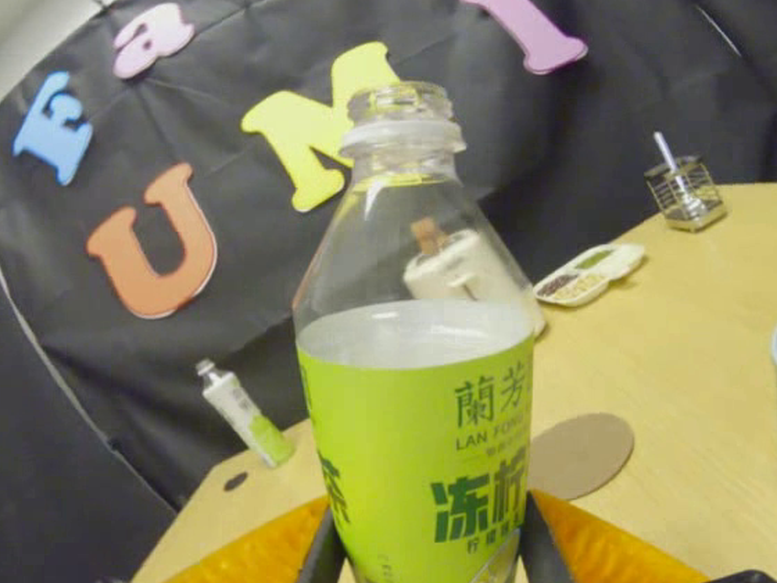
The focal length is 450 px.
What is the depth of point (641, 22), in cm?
67.5
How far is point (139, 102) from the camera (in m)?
0.70
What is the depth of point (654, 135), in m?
0.74
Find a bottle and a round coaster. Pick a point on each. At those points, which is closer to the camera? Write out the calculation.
Bottle: at (412, 346), depth ≈ 9.7 cm
Round coaster: at (579, 450), depth ≈ 32.4 cm
Depths: 9.7 < 32.4
Closer: bottle
